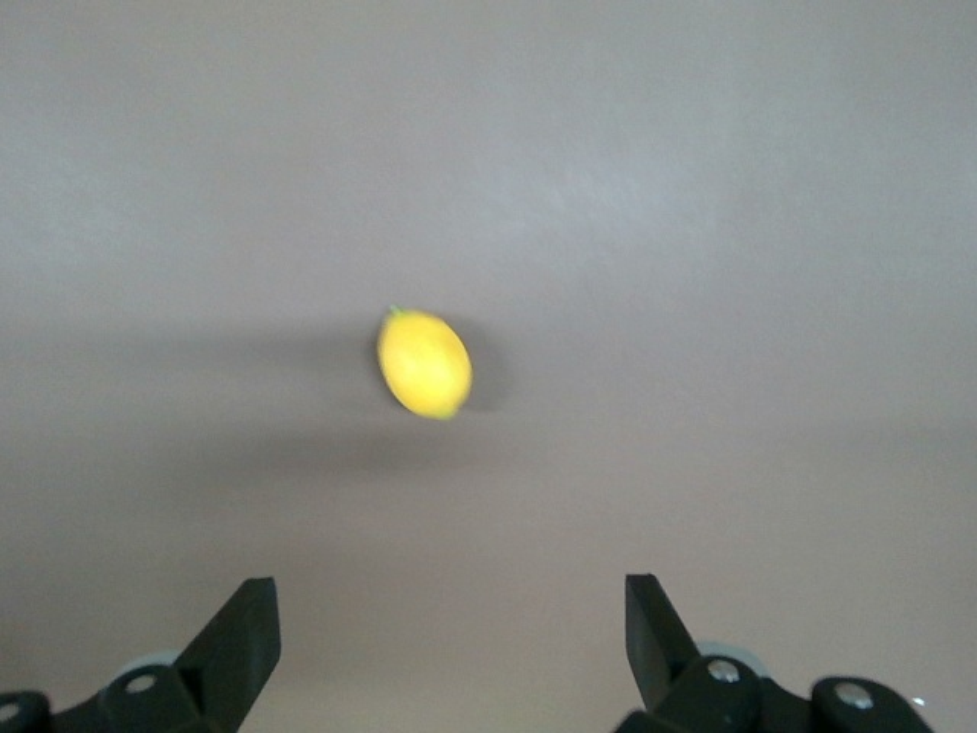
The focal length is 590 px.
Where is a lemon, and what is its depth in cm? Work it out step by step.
Position in the image: (425, 365)
Opposite edges: (412, 412), (435, 317)
Apparent size = sqrt((435 - 412)^2 + (412 - 317)^2) = 98 px
Actual size: about 7.4 cm
Depth = focal length * actual size / apparent size = 590 * 7.4 / 98 = 44.6 cm
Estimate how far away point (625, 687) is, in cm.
53.6
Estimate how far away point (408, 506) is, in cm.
49.8
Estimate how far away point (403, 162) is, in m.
0.445
